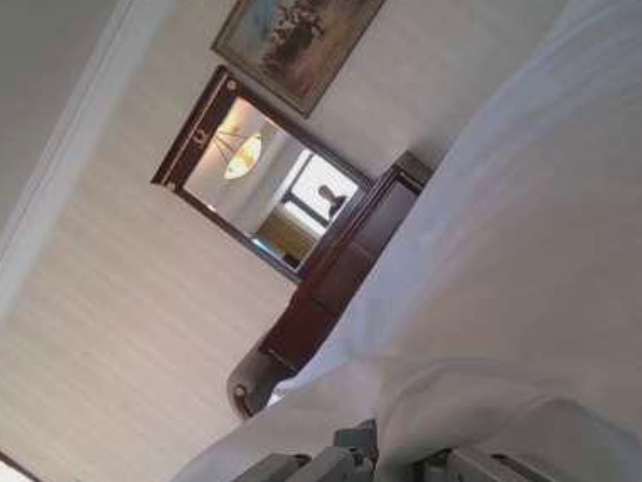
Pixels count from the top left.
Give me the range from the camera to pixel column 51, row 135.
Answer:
around 3.70 meters
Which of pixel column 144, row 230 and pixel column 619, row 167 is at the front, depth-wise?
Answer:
pixel column 619, row 167
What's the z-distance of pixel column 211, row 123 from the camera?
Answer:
around 3.49 meters
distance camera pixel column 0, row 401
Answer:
around 4.35 meters
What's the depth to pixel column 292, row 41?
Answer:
around 3.35 meters
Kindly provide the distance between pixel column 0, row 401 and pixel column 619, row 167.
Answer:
around 4.67 meters
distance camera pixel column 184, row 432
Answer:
around 4.09 meters
